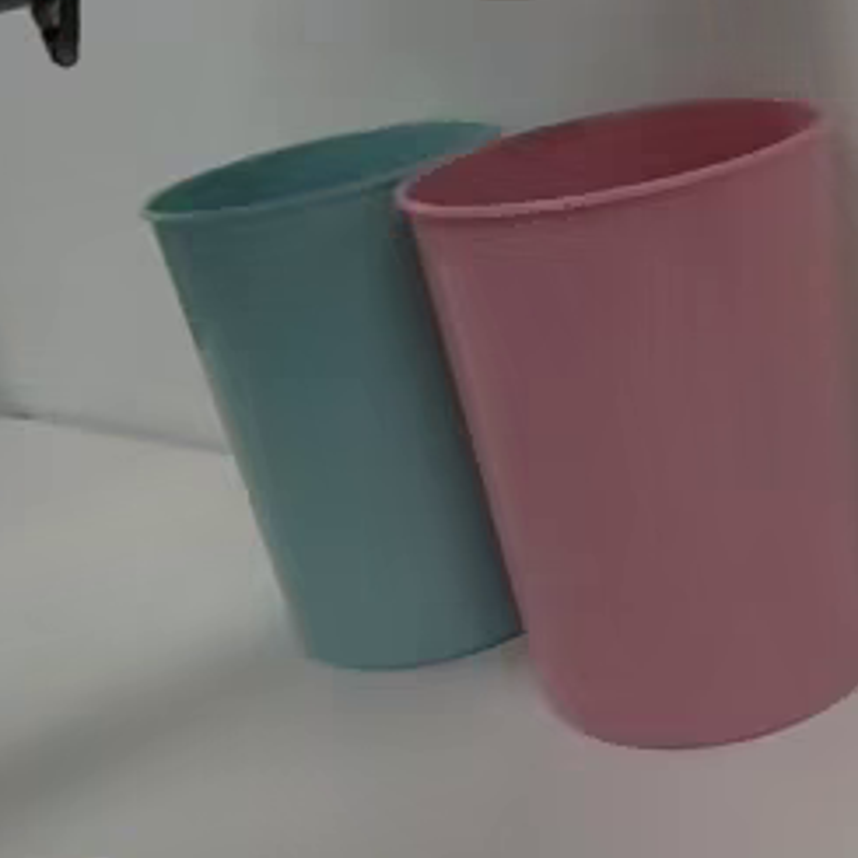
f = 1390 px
how long is the thing, the pink bin
(in cm) Roughly is fine. Spell it out.
Answer: twenty-seven centimetres
width of the pink bin? (in cm) Roughly is fine. Spell it out.
Answer: fourteen centimetres
